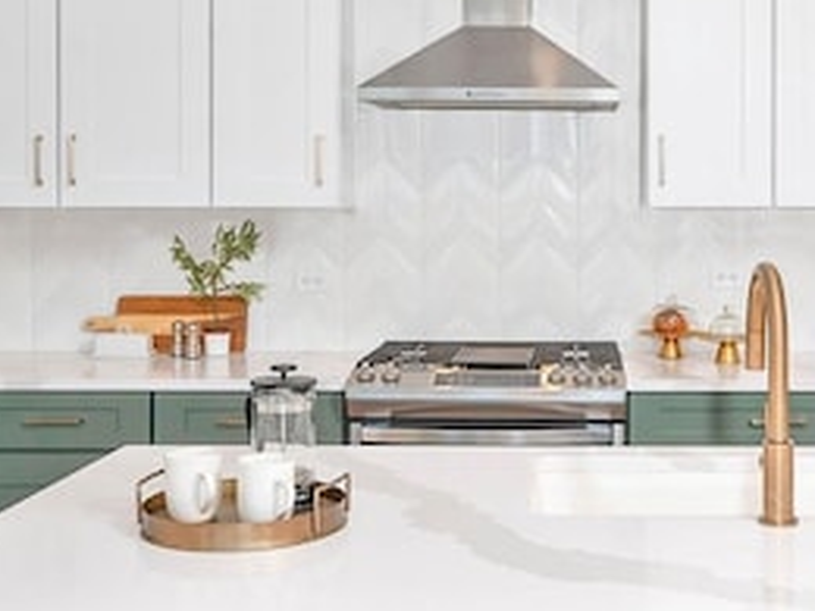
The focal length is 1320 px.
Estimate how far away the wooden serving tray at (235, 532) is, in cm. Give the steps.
Edges: (135, 509), (349, 512)
True span ≈ 28.3 cm
Span in pixels = √((349 − 135)² + (512 − 509)²) = 214 px
Depth = focal length × true span ÷ span in pixels = 1320 × 28.3 ÷ 214 = 174.6 cm
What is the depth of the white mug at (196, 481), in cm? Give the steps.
Edges: (193, 448), (193, 524)
True span ≈ 10.0 cm
Span in pixels = 524 − 448 = 76 px
Depth = focal length × true span ÷ span in pixels = 1320 × 10.0 ÷ 76 = 173.7 cm
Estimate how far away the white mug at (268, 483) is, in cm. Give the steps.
Edges: (266, 451), (266, 523)
True span ≈ 9.5 cm
Span in pixels = 523 − 451 = 72 px
Depth = focal length × true span ÷ span in pixels = 1320 × 9.5 ÷ 72 = 174.2 cm
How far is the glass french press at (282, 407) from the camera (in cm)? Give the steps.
Edges: (282, 363), (282, 451)
True span ≈ 13.6 cm
Span in pixels = 451 − 363 = 88 px
Depth = focal length × true span ÷ span in pixels = 1320 × 13.6 ÷ 88 = 204.0 cm
